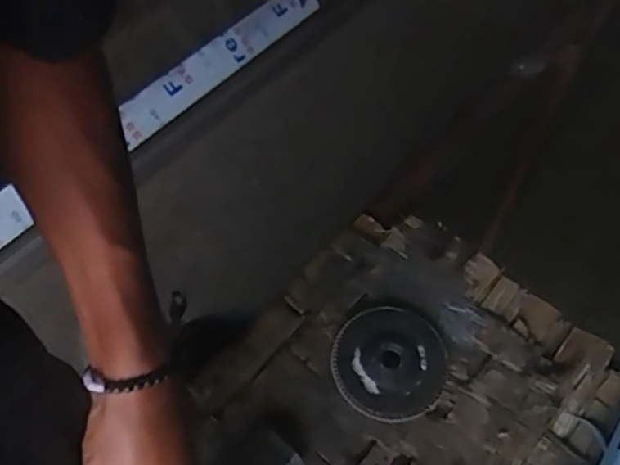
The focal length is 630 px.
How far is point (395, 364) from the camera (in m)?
0.519
